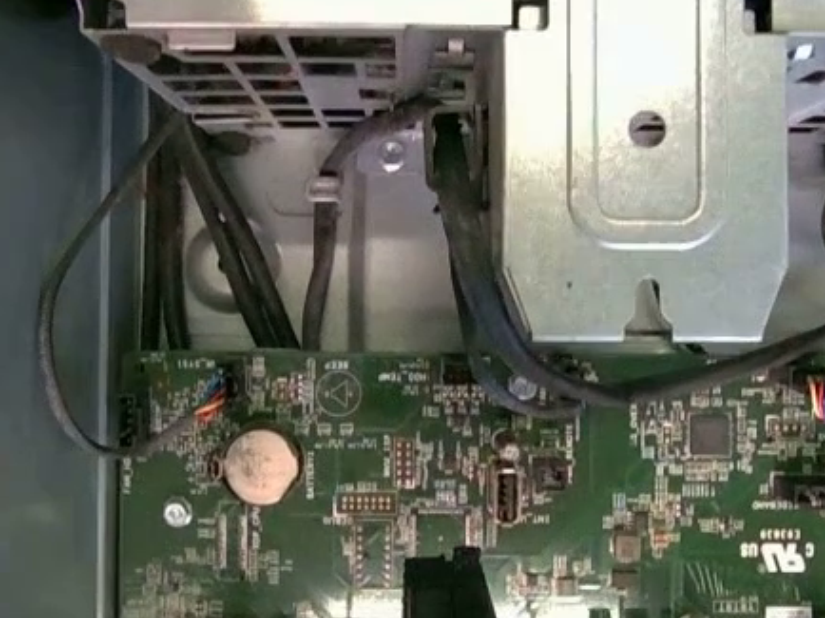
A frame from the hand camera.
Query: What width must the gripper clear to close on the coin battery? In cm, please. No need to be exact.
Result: 2cm
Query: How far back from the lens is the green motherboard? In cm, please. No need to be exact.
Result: 21cm
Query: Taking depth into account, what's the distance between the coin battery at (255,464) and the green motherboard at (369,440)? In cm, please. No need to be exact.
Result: 3cm
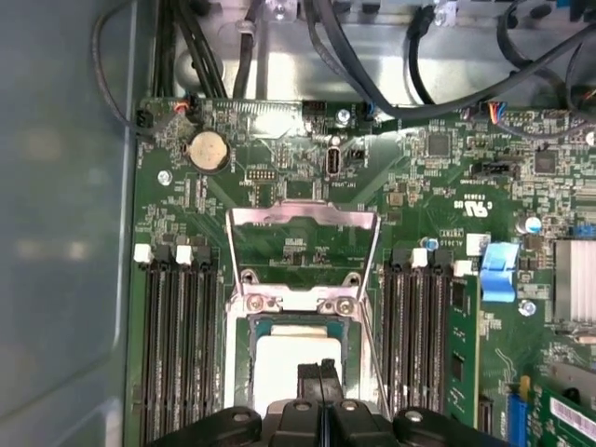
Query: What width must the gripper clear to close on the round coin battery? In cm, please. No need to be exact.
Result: 2cm
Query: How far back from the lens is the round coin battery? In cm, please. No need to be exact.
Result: 19cm
